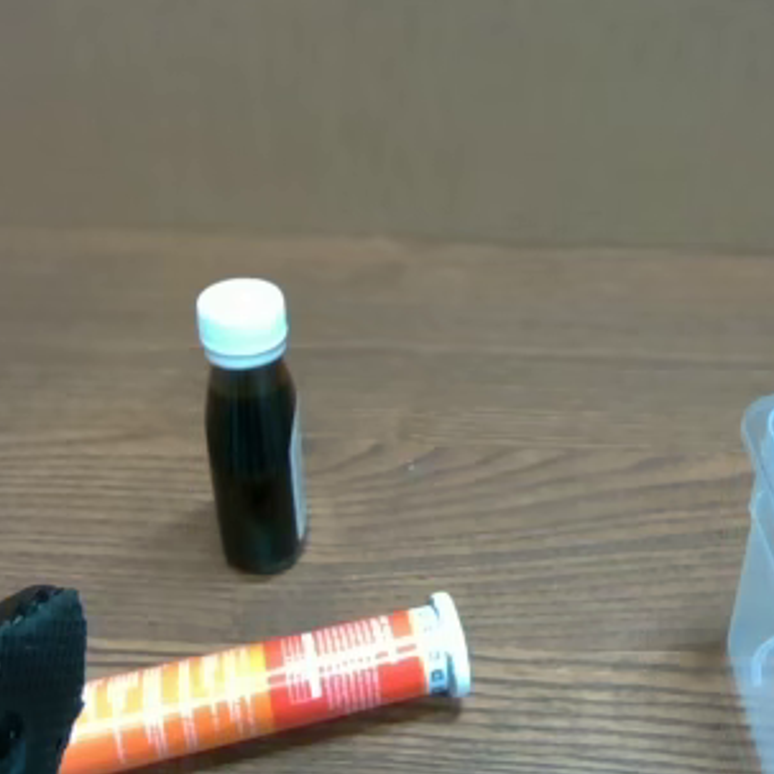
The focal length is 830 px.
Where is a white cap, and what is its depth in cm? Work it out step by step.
Location: (238, 302)
Opposite edges: (242, 279), (242, 369)
Span in pixels = 369 - 279 = 90 px
Actual span ≈ 3.3 cm
Depth = focal length * actual span / span in pixels = 830 * 3.3 / 90 = 30.4 cm
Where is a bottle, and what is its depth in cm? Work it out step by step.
Location: (251, 417)
Opposite edges: (208, 430), (297, 422)
Span in pixels = sqrt((297 - 208)^2 + (430 - 422)^2) = 89 px
Actual span ≈ 3.1 cm
Depth = focal length * actual span / span in pixels = 830 * 3.1 / 89 = 28.9 cm
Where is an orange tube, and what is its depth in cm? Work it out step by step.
Location: (195, 706)
Opposite edges: (246, 647), (265, 734)
Span in pixels = sqrt((265 - 246)^2 + (734 - 647)^2) = 89 px
Actual span ≈ 2.7 cm
Depth = focal length * actual span / span in pixels = 830 * 2.7 / 89 = 25.2 cm
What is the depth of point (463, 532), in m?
0.353
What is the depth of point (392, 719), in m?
0.273
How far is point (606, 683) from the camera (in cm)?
28.9
